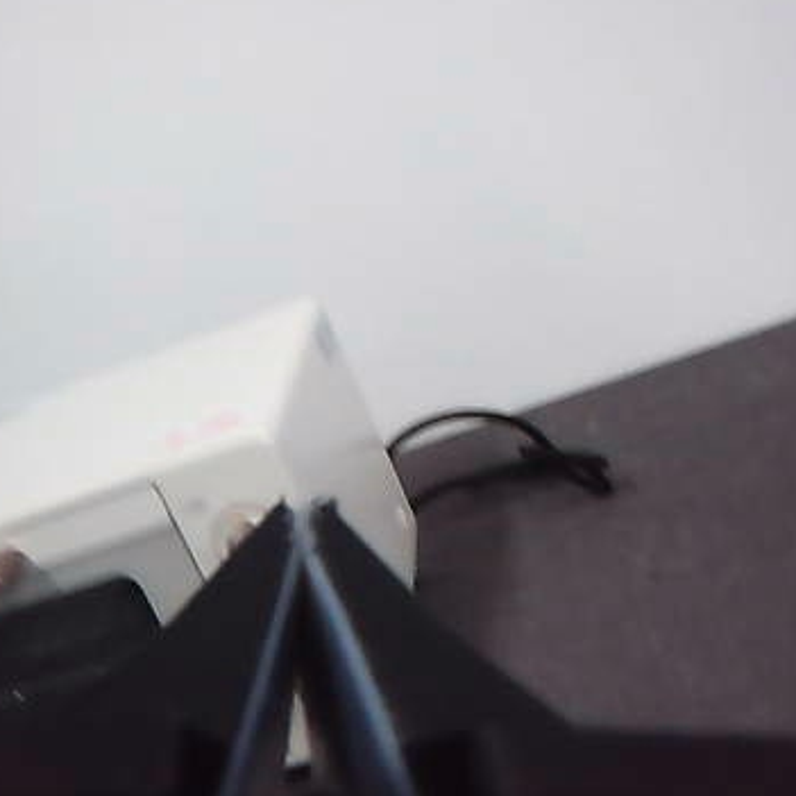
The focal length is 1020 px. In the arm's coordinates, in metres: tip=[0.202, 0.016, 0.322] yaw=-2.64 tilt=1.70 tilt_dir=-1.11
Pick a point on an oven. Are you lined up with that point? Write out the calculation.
Oven: at (109, 447)
Going straight down, the gripper lands: below the picture
Error right in the picture ≈ -0.144 m
Error up in the picture ≈ 0.392 m
Picture right, in the arm's axes = (cos(yaw), sin(yaw)) = (cos(-2.64), sin(-2.64)) = (-0.877, -0.481)
Picture up, in the arm's axes = (-sin(yaw), cos(yaw)) = (0.481, -0.877)
Move = error right × picture right + error up × picture up = -0.144 × (-0.877, -0.481) + 0.392 × (0.481, -0.877) = (0.315, -0.275) m
New position = tip + move = (0.202, 0.016) + (0.315, -0.275) = (0.517, -0.259) m
Distance to move = √(0.315² + (-0.275)²) = 0.418 m
Lined up (within 0.02 m)? 0.418 ≥ 0.02, so no
